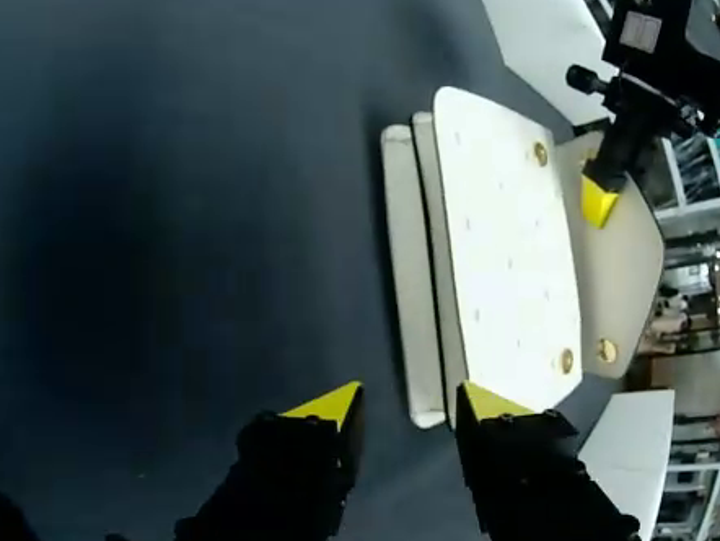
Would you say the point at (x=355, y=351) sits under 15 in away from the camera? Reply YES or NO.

YES

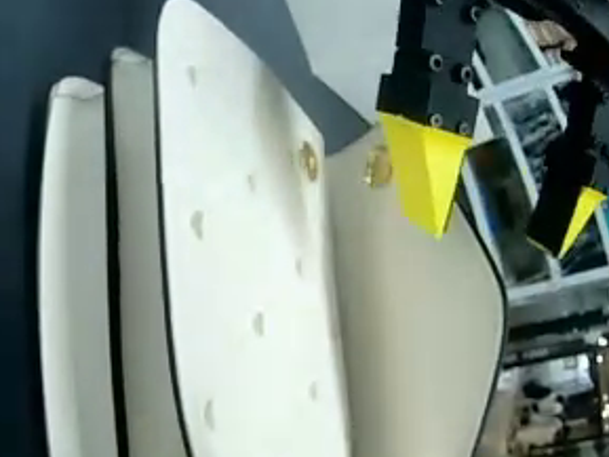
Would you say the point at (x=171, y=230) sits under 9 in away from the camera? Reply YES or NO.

YES

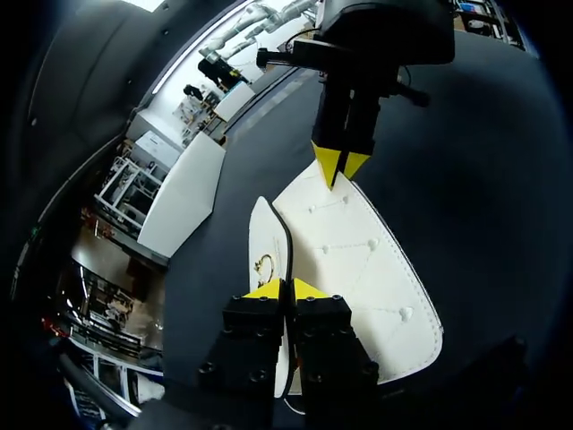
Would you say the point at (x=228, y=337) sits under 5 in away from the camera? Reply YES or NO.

YES

